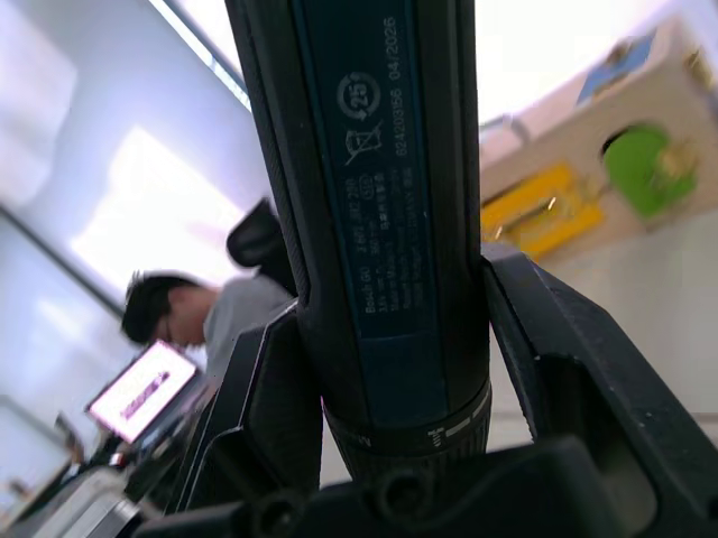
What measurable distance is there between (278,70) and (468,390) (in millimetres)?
65

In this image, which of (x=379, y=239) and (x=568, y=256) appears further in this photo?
(x=568, y=256)

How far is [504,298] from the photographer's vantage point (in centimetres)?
6.9

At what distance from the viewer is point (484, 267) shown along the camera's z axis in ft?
0.258

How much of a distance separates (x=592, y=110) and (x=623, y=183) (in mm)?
70

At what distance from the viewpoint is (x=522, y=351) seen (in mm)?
63

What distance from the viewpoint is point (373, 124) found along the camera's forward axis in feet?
0.197

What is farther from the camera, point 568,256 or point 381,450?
point 568,256

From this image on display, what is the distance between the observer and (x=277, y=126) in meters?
0.063

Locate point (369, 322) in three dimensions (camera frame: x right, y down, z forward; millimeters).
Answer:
(2, 9, 72)

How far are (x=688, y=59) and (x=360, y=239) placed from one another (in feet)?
1.301

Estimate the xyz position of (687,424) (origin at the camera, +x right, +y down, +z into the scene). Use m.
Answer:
(0.048, 0.024, 0.064)

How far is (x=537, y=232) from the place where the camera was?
426mm

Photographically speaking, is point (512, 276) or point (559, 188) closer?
point (512, 276)

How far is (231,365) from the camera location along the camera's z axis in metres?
0.075

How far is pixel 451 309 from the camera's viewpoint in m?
0.075

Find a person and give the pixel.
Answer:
[181, 315]
